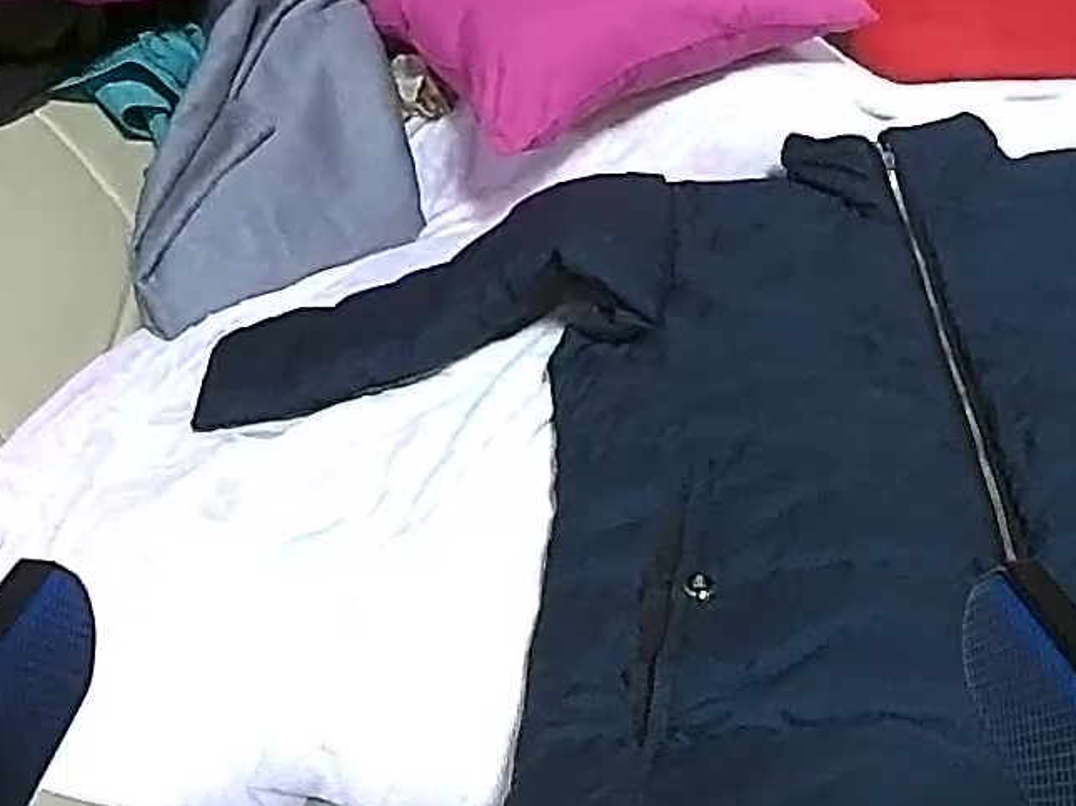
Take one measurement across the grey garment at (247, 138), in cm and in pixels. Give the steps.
Physical size ≈ 24.8 cm
Opposite edges: (151, 163), (395, 102)
Size in the image = √((395 - 151)² + (163 - 102)²) = 252 px
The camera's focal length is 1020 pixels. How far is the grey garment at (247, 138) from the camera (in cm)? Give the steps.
Distance = focal length × physical size / size in the image = 1020 × 24.8 / 252 = 100.4 cm
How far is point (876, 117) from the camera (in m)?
0.997
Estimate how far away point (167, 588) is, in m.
0.559
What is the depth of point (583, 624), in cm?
46.1
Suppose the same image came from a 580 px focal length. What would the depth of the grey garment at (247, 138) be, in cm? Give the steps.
Distance = focal length × physical size / size in the image = 580 × 24.8 / 252 = 57.1 cm
